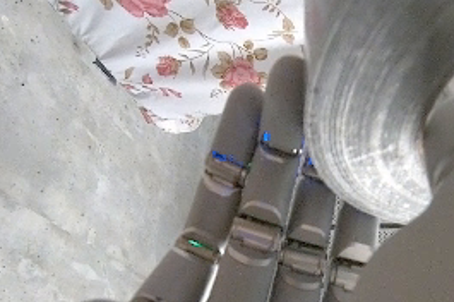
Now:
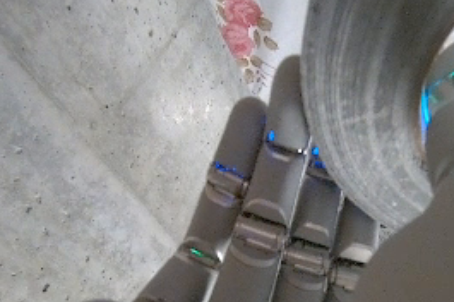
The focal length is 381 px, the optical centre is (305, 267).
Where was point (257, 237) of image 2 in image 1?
moved
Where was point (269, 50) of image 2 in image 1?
out of view
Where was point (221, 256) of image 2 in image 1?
moved
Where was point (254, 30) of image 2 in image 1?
out of view
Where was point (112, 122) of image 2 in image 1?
out of view
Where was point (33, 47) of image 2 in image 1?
out of view
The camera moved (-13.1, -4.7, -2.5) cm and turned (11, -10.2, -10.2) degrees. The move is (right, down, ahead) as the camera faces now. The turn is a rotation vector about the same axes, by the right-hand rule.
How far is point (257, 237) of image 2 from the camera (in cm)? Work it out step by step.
In image 1: it moved, so can't triangulate
Estimated depth ≈ 12.2 cm
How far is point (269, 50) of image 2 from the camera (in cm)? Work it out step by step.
In image 1: out of view, so can't triangulate
Estimated depth ≈ 54.9 cm
